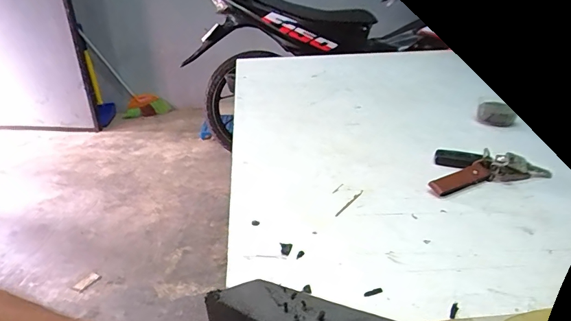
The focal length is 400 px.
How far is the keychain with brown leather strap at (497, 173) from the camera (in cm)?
46.0
